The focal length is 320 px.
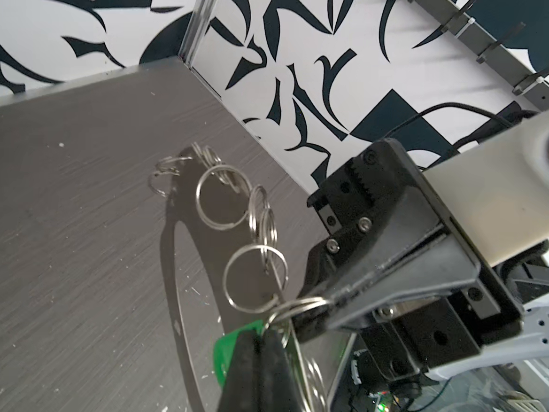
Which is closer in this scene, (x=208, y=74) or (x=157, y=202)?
(x=157, y=202)

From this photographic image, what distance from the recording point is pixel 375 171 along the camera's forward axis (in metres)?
0.163

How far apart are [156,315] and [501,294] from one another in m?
0.440

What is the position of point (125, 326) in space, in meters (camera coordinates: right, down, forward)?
(-0.210, 0.155, 0.446)

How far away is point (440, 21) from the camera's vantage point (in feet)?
1.762

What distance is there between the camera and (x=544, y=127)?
0.380 ft

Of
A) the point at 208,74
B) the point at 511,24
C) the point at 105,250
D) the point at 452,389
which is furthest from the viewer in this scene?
the point at 208,74

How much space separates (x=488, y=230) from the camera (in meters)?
0.149

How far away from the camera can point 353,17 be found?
62.2 centimetres

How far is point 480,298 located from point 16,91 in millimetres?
725

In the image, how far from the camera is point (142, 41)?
697mm

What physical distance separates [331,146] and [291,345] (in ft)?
2.319

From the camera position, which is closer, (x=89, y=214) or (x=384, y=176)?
(x=384, y=176)

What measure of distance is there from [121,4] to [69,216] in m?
0.410

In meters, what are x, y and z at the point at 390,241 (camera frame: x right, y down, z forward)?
(0.045, 0.012, 0.129)

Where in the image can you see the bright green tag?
(224, 352)

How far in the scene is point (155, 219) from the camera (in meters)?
0.547

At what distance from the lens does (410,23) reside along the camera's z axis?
22.88 inches
